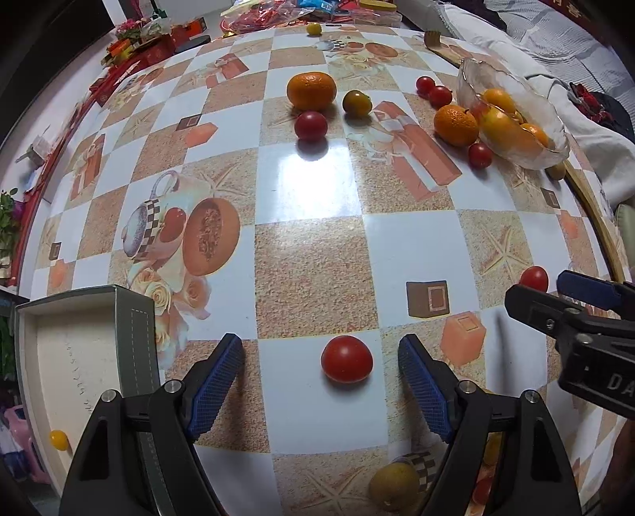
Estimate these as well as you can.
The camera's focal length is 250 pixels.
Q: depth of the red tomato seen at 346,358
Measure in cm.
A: 10
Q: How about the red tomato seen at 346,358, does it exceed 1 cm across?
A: Yes.
